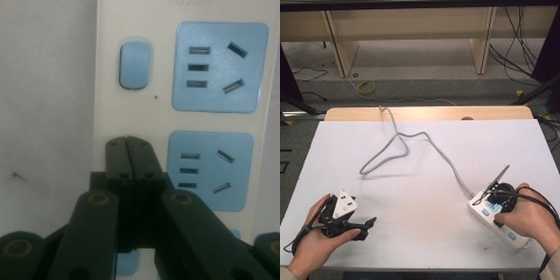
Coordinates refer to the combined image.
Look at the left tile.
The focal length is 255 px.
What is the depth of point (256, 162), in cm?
10.4
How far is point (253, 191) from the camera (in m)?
0.11
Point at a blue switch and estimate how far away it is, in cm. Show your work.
Location: (134, 64)
Endpoints: (134, 41), (134, 89)
Span in the image = 89 - 41 = 48 px
Physical span ≈ 1.8 cm
Depth = focal length × physical span / span in the image = 255 × 1.8 / 48 = 9.6 cm
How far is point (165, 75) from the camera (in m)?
0.10
